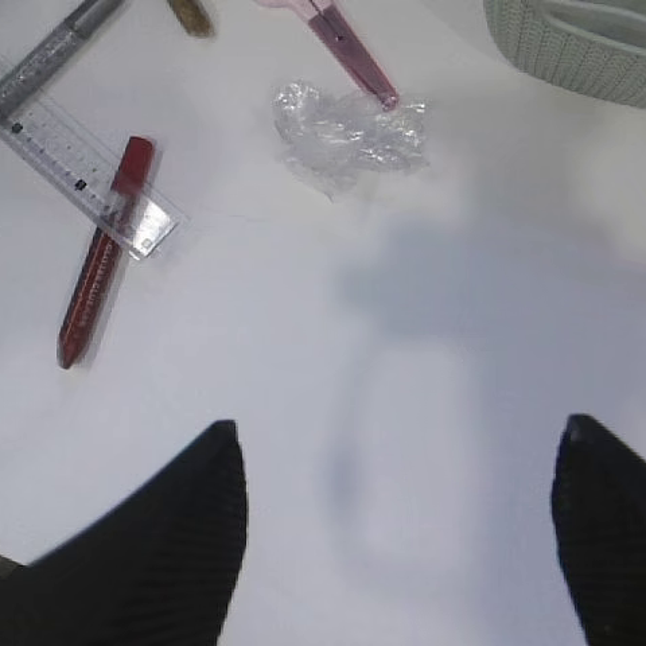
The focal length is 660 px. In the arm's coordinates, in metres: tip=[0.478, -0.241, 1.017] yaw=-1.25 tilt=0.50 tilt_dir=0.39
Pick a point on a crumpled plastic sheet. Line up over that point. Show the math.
Crumpled plastic sheet: pixel (347, 128)
Spot straight below the gripper: (404, 377)
Gap right in the image: about -0.031 m
Gap up in the image: about 0.140 m
Image right, in the arm's axes = (cos(yaw), sin(yaw)) = (cos(-1.25), sin(-1.25)) = (0.315, -0.949)
Image up, in the arm's axes = (-sin(yaw), cos(yaw)) = (0.949, 0.315)
Move = gap right * image right + gap up * image up = -0.031 * (0.315, -0.949) + 0.140 * (0.949, 0.315) = (0.123, 0.074) m
New position = tip + move = (0.478, -0.241) + (0.123, 0.074) = (0.601, -0.167) m
Length of the move = sqrt(0.123^2 + 0.074^2) = 0.144 m
Already lined up (within 0.02 m)? 0.144 >= 0.02, so no
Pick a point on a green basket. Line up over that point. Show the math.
Green basket: pixel (642, 55)
Spot straight below the gripper: (404, 377)
Gap right in the image: about 0.107 m
Gap up in the image: about 0.146 m
Image right, in the arm's axes = (cos(yaw), sin(yaw)) = (cos(-1.25), sin(-1.25)) = (0.315, -0.949)
Image up, in the arm's axes = (-sin(yaw), cos(yaw)) = (0.949, 0.315)
Move = gap right * image right + gap up * image up = 0.107 * (0.315, -0.949) + 0.146 * (0.949, 0.315) = (0.172, -0.056) m
New position = tip + move = (0.478, -0.241) + (0.172, -0.056) = (0.650, -0.297) m
Length of the move = sqrt(0.172^2 + (-0.056)^2) = 0.181 m
Already lined up (within 0.02 m)? 0.181 >= 0.02, so no
